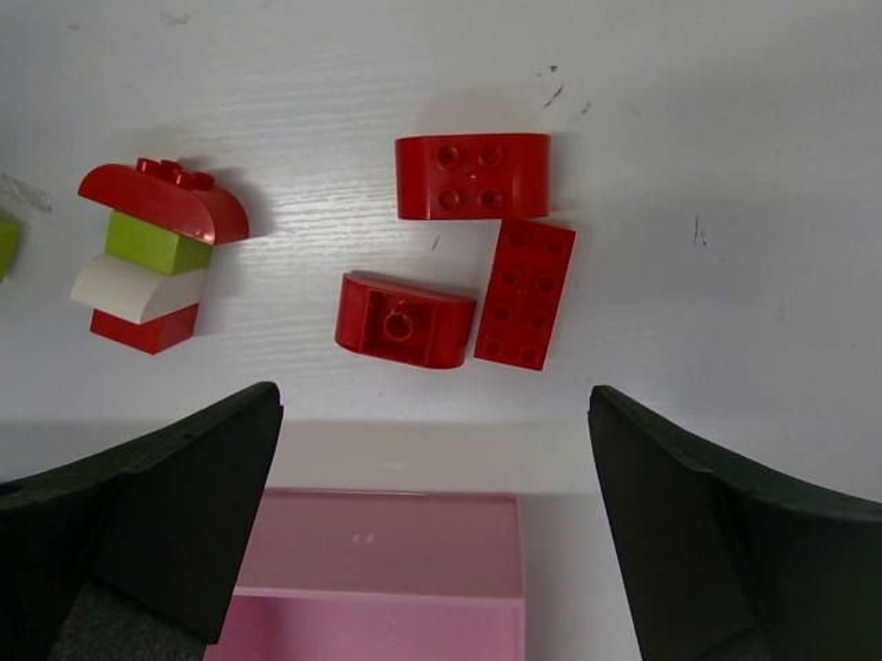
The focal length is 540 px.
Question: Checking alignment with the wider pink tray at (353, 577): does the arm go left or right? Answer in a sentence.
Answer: That's left.

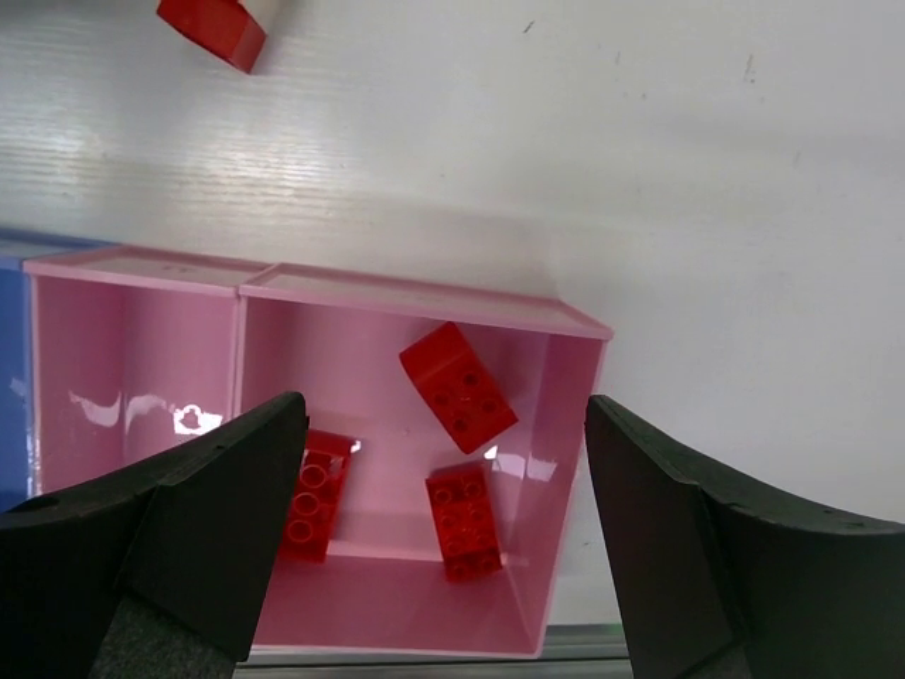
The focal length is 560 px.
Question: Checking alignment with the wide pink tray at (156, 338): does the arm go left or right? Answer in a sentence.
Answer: That's left.

